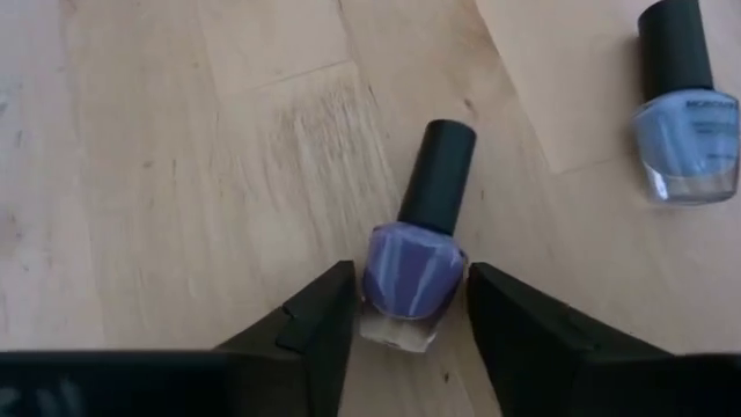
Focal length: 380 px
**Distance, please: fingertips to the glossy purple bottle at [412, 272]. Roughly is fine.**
2 centimeters.

